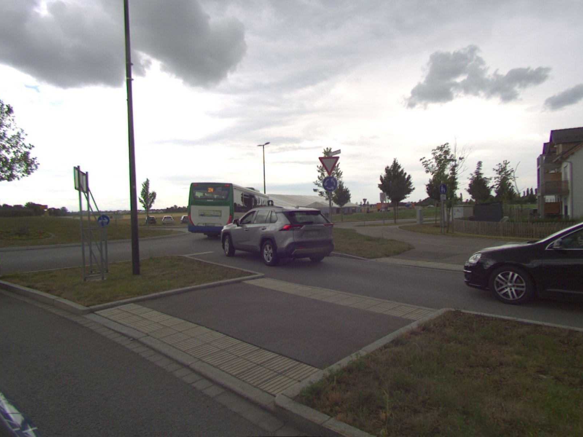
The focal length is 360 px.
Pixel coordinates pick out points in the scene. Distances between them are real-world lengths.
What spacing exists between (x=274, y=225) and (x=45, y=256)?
8625mm

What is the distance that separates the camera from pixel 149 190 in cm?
4427

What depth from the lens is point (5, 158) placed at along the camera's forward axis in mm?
23952

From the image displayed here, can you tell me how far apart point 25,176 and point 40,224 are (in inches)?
237

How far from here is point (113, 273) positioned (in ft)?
27.9

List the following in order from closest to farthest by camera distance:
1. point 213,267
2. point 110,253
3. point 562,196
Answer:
point 213,267
point 110,253
point 562,196

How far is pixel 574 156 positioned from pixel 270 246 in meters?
34.4

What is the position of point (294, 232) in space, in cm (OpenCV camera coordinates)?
(8, 34, 937)

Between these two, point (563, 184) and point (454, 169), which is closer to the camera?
point (454, 169)

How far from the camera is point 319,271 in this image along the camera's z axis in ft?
29.8

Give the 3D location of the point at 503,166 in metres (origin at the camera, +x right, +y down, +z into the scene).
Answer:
(28.45, -6.73, 49.13)

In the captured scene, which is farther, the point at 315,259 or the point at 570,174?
the point at 570,174

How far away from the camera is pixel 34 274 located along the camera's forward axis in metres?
8.65

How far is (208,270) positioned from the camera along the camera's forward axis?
8.85 meters

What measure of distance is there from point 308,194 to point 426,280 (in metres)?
7.17

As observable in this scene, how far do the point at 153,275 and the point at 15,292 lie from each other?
2.56m

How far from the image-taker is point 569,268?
17.3 ft

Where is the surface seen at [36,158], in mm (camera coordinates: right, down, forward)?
(-16519, -3800, 23428)

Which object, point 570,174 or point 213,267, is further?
point 570,174

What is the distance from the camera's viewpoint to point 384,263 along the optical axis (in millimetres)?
10402

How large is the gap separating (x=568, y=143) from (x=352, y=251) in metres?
35.6

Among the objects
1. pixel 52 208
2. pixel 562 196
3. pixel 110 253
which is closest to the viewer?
pixel 110 253

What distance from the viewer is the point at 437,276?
324 inches
